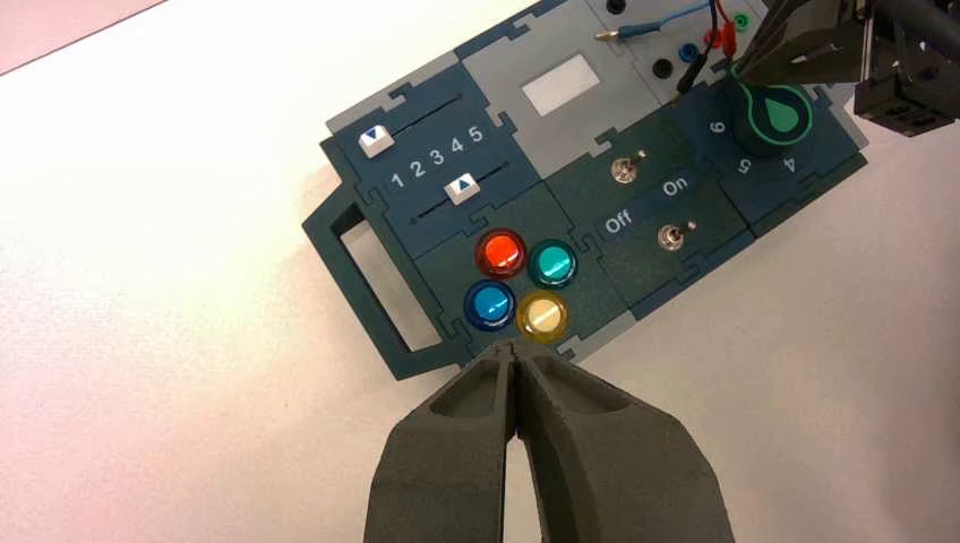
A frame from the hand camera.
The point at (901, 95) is 21 cm above the table.
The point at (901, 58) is 22 cm above the table.
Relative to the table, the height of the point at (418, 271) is 9 cm.
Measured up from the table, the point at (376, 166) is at 8 cm.
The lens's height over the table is 39 cm.
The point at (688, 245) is 8 cm above the table.
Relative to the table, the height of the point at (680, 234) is 9 cm.
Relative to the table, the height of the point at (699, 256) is 8 cm.
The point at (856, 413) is 0 cm above the table.
